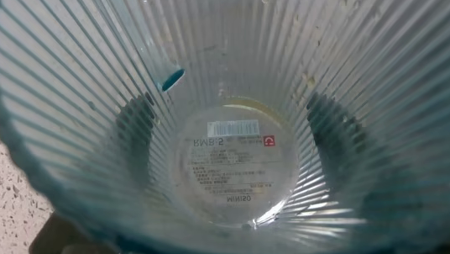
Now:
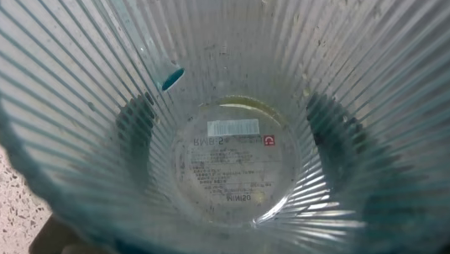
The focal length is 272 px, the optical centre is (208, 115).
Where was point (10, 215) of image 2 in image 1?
[30, 207]
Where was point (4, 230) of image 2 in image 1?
[25, 221]
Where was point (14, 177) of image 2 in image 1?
hidden
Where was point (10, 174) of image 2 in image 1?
hidden
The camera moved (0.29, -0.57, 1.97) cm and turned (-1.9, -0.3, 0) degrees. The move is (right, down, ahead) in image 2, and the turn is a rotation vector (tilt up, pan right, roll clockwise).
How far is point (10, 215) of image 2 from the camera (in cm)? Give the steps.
Match in image 1: (30, 207)
Lens distortion: small
Corrected for the turn = (30, 207) rotated by (1.9, 0.3, 0) degrees = (34, 197)
Disparity in x = 34 - 10 = 24 px
Pixels from centre = 34 - 208 = -174 px
Depth = (focal length · move right - pixels from centre · move ahead) / disparity = (272 · 0.29 - (-174) · 1.97) / 24 = (78.88 - (-342.78)) / 24 = 421.66 / 24 = 17.6 cm
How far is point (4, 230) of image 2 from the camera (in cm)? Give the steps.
Match in image 1: (25, 221)
Lens distortion: small
Corrected for the turn = (25, 221) rotated by (1.9, 0.3, 0) degrees = (29, 210)
Disparity in x = 29 - 4 = 25 px
Pixels from centre = 29 - 208 = -179 px
Depth = (focal length · move right - pixels from centre · move ahead) / disparity = (272 · 0.29 - (-179) · 1.97) / 25 = (78.88 - (-352.63)) / 25 = 431.51 / 25 = 17.3 cm
